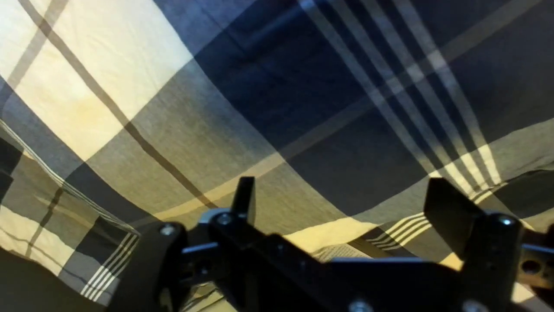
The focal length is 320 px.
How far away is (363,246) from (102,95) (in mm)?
429

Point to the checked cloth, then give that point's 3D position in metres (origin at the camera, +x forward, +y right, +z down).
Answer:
[260,113], at (0.181, -0.011, -0.025)

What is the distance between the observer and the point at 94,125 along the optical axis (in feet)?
0.75

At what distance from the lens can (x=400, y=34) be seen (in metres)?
0.15

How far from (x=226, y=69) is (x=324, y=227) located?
5.54 inches

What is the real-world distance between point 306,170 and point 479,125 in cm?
10.1

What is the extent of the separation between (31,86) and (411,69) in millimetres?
259

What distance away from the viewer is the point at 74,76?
212 mm

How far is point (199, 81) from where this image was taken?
0.587 feet

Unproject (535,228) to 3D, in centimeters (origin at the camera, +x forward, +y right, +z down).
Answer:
(44.9, 36.2, 10.1)

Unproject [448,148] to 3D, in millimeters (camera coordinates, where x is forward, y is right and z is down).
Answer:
(190, 101, -5)

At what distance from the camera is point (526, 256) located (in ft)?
0.36

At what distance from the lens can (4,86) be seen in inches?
9.65

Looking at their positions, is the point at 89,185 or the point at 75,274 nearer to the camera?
the point at 89,185

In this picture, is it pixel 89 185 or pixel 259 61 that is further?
pixel 89 185

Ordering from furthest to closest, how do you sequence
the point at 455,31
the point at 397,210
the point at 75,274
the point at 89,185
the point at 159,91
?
the point at 75,274, the point at 89,185, the point at 397,210, the point at 159,91, the point at 455,31

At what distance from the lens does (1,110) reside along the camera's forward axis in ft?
0.88

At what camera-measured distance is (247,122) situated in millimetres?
187
